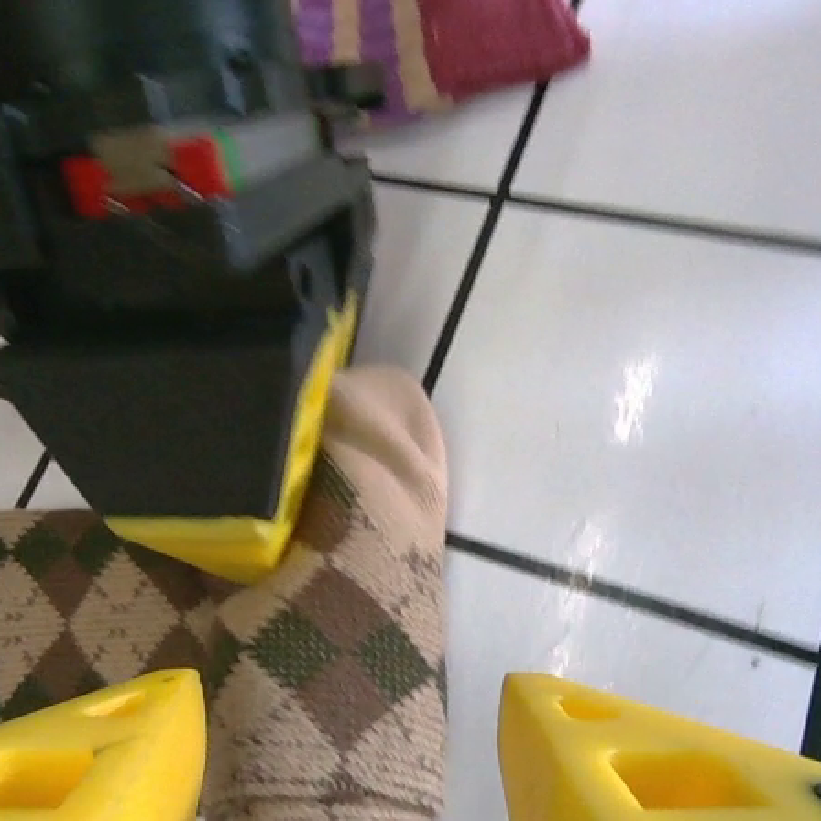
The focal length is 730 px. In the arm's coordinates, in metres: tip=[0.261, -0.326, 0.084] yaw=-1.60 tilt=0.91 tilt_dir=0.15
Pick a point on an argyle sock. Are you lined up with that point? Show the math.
Argyle sock: pixel (325, 673)
Going straight down, the gripper lands at: (400, 728)
Gap right in the image: about -0.013 m
Gap up in the image: about 0.010 m
Image right, in the arm's axes = (cos(yaw), sin(yaw)) = (cos(-1.60), sin(-1.60)) = (-0.029, -1.000)
Image up, in the arm's axes = (-sin(yaw), cos(yaw)) = (1.000, -0.029)
Move = gap right * image right + gap up * image up = -0.013 * (-0.029, -1.000) + 0.010 * (1.000, -0.029) = (0.010, 0.013) m
Target = tip + move = (0.261, -0.326) + (0.010, 0.013) = (0.271, -0.313) m
Distance to move = sqrt(0.010^2 + 0.013^2) = 0.016 m
Lined up (within 0.02 m)? 0.016 < 0.02, so yes
